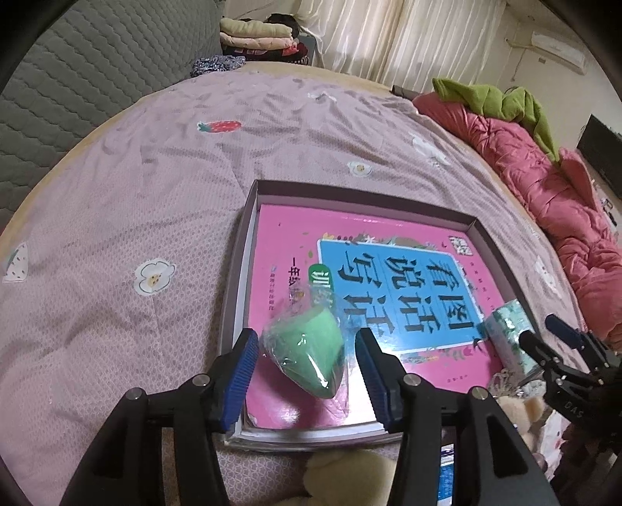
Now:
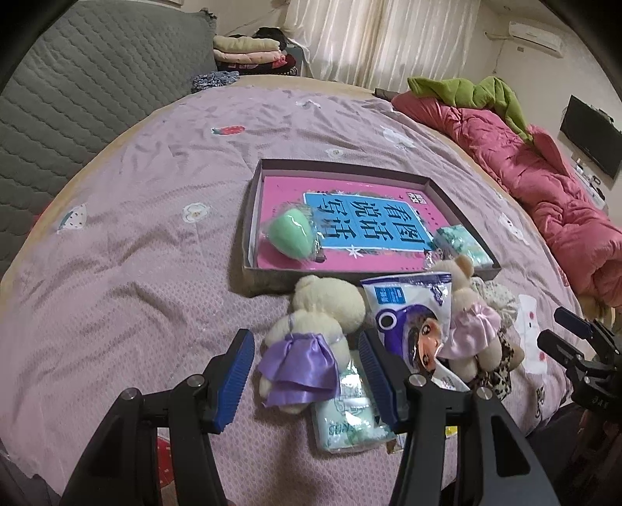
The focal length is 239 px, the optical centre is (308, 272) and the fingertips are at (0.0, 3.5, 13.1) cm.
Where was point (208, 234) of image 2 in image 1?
[170, 322]
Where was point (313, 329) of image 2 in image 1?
out of view
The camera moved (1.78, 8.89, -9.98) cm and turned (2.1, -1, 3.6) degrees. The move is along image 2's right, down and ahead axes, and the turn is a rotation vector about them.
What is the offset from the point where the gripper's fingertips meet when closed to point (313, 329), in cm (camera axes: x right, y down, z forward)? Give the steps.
Same point in image 1: out of view, so can't triangulate
Depth by eye ~ 15.4 cm
Right of the camera = (x - centre x) * depth / focal length = (313 - 308) * 15.4 / 239 = 0.3 cm
Down from the camera = (y - centre y) * depth / focal length = (329 - 272) * 15.4 / 239 = 3.7 cm
From the fingertips = (right, down, depth) - fingertips = (0.3, 3.7, 15.4) - (0.0, 3.5, 13.1) = (0.3, 0.2, 2.3) cm
Between the fingers? no
